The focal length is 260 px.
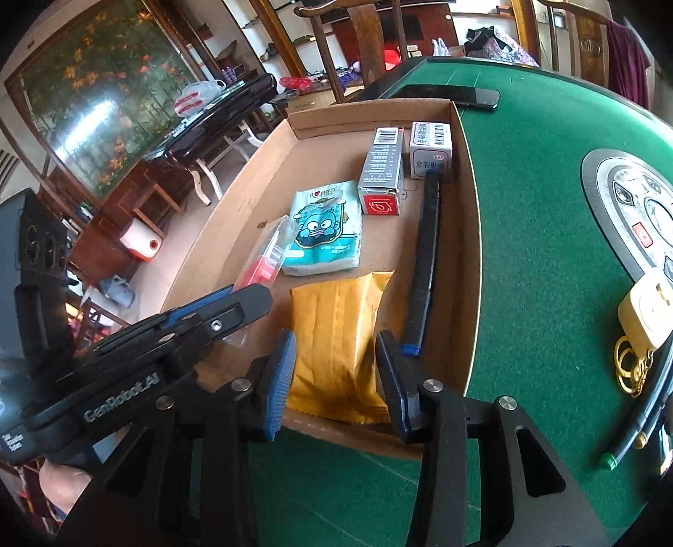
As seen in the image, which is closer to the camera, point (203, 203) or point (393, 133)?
point (393, 133)

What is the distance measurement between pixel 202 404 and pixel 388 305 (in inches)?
4.40

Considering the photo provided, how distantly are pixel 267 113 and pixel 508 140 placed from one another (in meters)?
2.575

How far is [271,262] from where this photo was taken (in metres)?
0.158

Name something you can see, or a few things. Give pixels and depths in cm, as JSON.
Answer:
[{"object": "mustard-yellow foil packet", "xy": [337, 337], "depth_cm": 11.6}, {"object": "long black bar", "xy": [425, 261], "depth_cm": 14.2}, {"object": "teal cartoon tissue pack", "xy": [324, 229], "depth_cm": 16.9}, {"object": "sleeve", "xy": [263, 263], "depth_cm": 15.4}]

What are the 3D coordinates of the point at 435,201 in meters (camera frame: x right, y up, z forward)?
(0.070, 0.050, 0.163)

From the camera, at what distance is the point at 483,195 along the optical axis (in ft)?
0.566

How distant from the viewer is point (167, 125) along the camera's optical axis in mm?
2037

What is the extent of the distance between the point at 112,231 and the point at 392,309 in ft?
8.972

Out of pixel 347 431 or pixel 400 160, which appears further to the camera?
pixel 400 160

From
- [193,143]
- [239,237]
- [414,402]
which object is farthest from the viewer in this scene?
[193,143]

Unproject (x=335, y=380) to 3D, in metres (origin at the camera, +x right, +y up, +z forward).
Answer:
(0.001, -0.047, 0.110)

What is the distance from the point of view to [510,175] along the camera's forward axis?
0.569ft

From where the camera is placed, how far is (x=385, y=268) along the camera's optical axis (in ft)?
0.535

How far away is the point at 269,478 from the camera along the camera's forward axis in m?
0.119

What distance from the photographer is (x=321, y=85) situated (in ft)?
6.188

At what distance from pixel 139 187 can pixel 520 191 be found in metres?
2.832

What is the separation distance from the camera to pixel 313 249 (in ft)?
0.542
